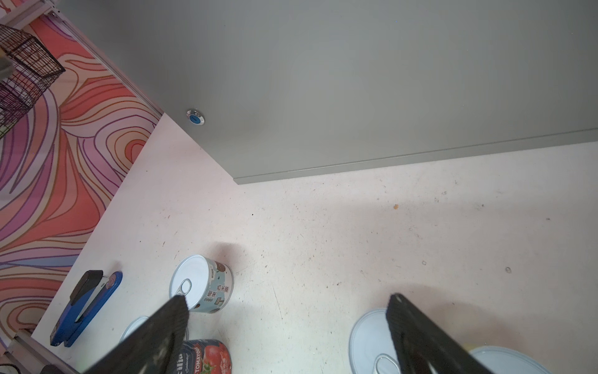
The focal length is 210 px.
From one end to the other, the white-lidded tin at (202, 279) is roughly 94 mm.
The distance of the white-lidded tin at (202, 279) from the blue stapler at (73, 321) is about 356 mm.
